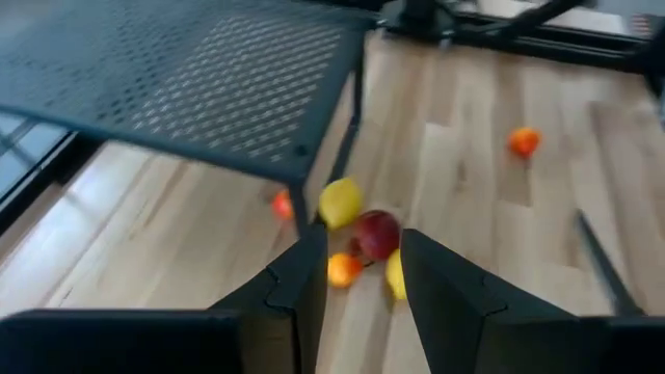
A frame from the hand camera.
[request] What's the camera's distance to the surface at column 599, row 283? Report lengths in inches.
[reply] 13.1 in
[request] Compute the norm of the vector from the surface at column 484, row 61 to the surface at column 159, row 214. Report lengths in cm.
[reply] 51.9 cm
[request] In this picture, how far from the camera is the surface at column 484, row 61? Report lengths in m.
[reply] 0.536 m
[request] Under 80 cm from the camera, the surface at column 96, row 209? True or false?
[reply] True
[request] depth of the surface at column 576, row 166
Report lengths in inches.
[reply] 16.3 in
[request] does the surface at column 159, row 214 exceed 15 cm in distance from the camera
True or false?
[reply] True
